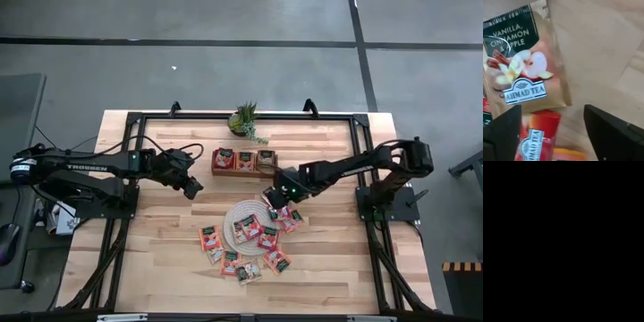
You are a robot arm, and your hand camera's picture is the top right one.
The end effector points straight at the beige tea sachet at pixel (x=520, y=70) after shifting 2.6 centimetres to the left and 2.5 centimetres up.
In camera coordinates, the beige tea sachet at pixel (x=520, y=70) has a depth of 11.7 centimetres.
